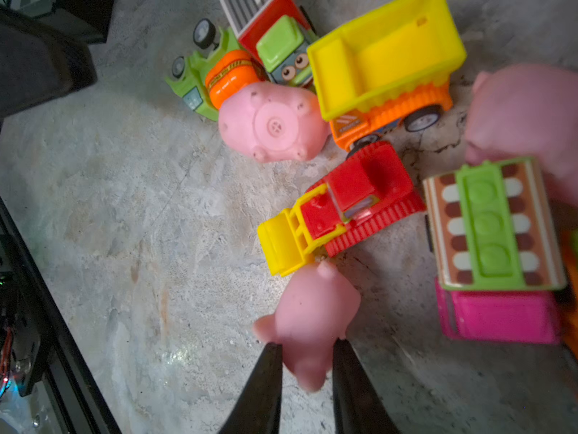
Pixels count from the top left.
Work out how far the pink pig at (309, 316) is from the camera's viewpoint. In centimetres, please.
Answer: 8.6 cm
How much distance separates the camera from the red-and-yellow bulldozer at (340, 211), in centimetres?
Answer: 7.8 cm
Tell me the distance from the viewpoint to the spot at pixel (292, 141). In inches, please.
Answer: 3.8 in
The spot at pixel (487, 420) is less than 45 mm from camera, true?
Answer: no
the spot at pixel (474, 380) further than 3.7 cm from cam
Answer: yes
